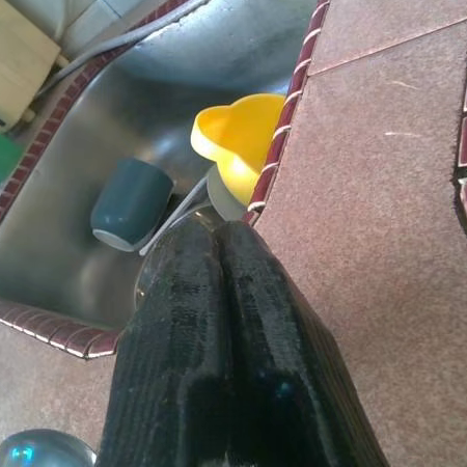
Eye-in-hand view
Edge to edge, how wide is the dark teal cup? The dark teal cup measures 7.8 cm across.
Distance of the dark teal cup from the lens? The distance from the camera to the dark teal cup is 47.9 cm.
